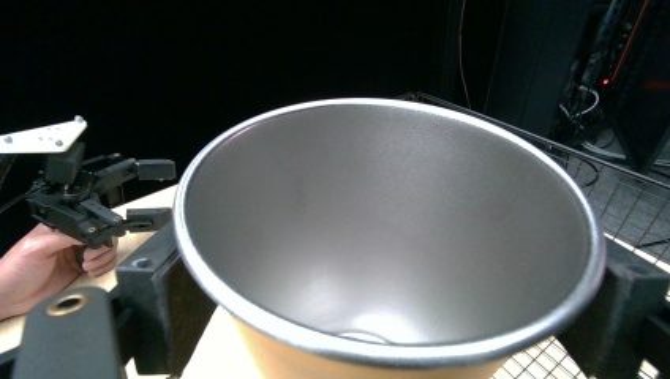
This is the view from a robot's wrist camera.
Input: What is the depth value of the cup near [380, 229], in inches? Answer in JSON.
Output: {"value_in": 5.7}
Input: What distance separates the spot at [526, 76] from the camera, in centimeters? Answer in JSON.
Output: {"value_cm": 141.0}
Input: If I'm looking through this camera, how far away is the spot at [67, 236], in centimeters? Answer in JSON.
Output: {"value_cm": 33.7}
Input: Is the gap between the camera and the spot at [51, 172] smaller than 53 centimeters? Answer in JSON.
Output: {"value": true}
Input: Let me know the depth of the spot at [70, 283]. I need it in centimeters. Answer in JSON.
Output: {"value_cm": 38.5}
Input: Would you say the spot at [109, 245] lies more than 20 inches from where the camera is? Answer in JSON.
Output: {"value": false}
